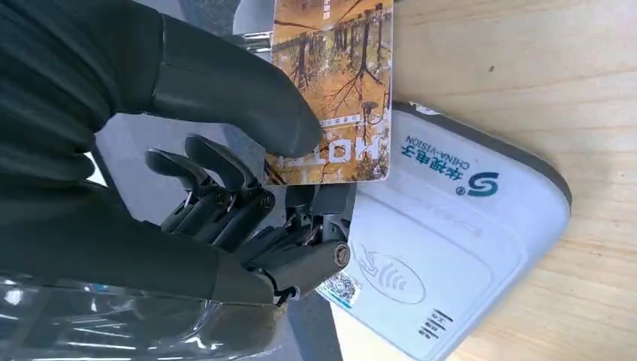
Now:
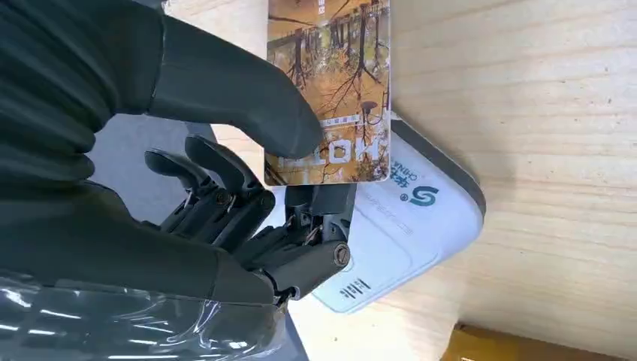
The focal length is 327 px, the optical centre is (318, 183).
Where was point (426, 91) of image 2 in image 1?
[570, 153]
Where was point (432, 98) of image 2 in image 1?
[577, 161]
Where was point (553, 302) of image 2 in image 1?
out of view
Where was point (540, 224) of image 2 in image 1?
out of view
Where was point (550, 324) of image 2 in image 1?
out of view
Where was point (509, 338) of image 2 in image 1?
out of view
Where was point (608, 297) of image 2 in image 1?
out of view
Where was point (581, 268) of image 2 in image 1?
out of view
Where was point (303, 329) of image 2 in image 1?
out of view
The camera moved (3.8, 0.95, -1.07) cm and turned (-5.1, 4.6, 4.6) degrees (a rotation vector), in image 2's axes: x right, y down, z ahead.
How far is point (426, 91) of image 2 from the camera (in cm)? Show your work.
Same point in image 1: (570, 153)
Lens distortion: small
With the camera's turn undone = (570, 153) rotated by (5.1, -4.6, -4.6) degrees = (530, 107)
Shift in x = 530 - 426 = 104 px
Pixels from centre = 530 - 318 = 212 px
Depth = (focal length * move right - pixels from centre * move ahead) / shift = (327 * 3.8 - 212 * (-1.07)) / 104 = (1242.6 - (-226.84)) / 104 = 1469.44 / 104 = 14.1 cm
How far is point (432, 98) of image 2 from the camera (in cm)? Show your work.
Same point in image 1: (577, 161)
Lens distortion: small
With the camera's turn undone = (577, 161) rotated by (5.1, -4.6, -4.6) degrees = (536, 115)
Shift in x = 536 - 432 = 104 px
Pixels from centre = 536 - 318 = 218 px
Depth = (focal length * move right - pixels from centre * move ahead) / shift = (327 * 3.8 - 218 * (-1.07)) / 104 = (1242.6 - (-233.26)) / 104 = 1475.86 / 104 = 14.2 cm
